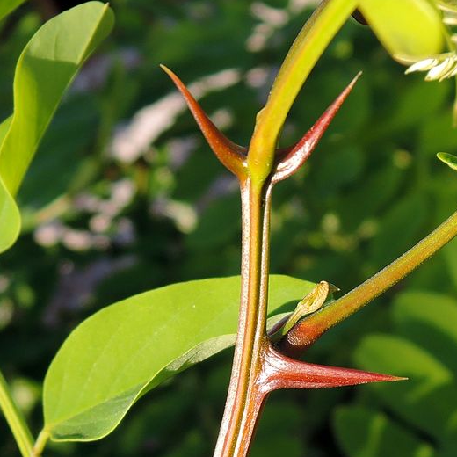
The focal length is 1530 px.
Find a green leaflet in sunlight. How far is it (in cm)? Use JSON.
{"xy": [18, 141], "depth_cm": 19.9}
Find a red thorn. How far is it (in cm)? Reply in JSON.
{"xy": [310, 374], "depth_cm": 17.2}
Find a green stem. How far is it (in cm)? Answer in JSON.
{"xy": [453, 219], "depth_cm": 17.3}
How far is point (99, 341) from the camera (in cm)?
21.4
